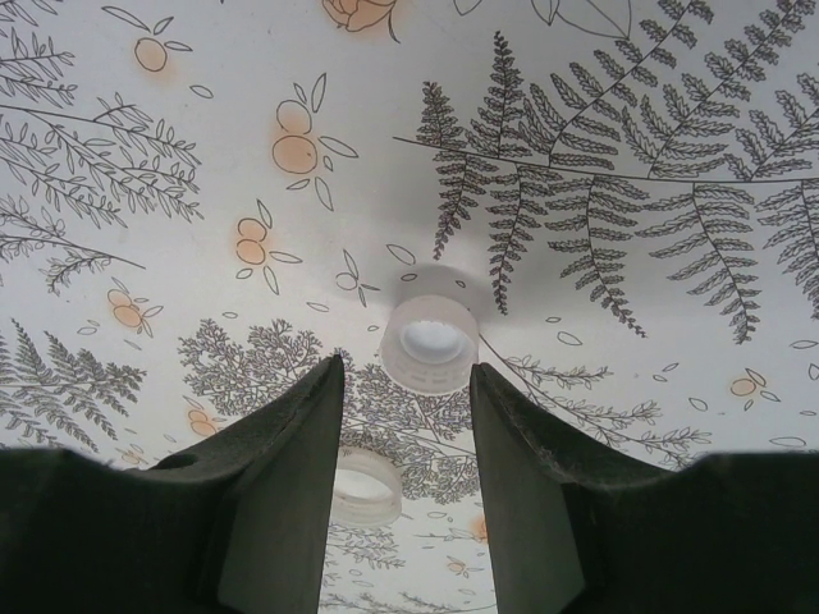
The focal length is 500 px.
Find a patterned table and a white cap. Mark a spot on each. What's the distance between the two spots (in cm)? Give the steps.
Patterned table: pixel (666, 77), depth ≈ 11.5 cm
White cap: pixel (430, 343), depth ≈ 16.7 cm
Difference across the image ≈ 8.3 cm
Depth difference = 16.7 − 11.5 = 5.2 cm
Distance = √(difference across the image² + depth difference²) = √(8.3² + 5.2²) = 9.8 cm
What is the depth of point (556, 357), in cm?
16.5
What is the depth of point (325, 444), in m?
0.113
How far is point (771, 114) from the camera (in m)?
0.116
